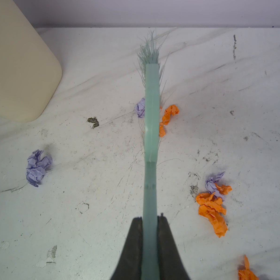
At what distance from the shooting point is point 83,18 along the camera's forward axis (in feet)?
1.548

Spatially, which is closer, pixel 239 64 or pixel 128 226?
pixel 128 226

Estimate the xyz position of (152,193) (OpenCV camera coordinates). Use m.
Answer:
(0.008, 0.029, 0.093)

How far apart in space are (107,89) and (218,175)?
0.997 feet

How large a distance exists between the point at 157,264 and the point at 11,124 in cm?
47.6

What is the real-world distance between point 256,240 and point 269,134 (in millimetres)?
179

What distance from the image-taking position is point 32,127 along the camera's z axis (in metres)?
0.393

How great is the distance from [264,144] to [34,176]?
0.452 metres

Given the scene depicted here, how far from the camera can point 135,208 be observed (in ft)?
0.982

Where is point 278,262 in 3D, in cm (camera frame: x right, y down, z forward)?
(21.7, 17.9, 24.0)

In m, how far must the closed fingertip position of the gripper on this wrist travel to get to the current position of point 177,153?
0.231

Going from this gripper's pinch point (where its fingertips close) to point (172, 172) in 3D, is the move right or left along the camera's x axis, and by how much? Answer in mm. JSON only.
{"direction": "right", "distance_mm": 61}

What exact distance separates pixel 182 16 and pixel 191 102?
243 mm

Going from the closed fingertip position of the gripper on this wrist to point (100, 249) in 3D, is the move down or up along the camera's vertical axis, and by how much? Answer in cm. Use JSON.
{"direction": "down", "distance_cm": 13.5}

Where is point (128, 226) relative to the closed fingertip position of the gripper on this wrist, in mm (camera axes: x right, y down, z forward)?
(-24, 100, 197)

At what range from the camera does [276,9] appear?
347 millimetres

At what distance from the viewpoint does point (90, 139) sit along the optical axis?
0.357 meters

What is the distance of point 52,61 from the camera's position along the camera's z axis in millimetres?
380

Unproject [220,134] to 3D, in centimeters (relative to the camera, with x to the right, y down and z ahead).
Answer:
(16.2, -1.0, 30.9)

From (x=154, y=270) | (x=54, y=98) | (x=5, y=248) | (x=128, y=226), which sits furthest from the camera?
(x=54, y=98)

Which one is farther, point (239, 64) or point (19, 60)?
point (239, 64)

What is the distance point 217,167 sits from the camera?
0.962 ft

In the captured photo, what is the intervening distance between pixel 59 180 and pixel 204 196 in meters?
0.292

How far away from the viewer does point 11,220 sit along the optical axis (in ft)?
1.104

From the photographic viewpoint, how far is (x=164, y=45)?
39.5cm

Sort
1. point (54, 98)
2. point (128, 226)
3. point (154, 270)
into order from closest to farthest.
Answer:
point (154, 270), point (128, 226), point (54, 98)

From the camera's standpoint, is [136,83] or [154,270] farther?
[136,83]
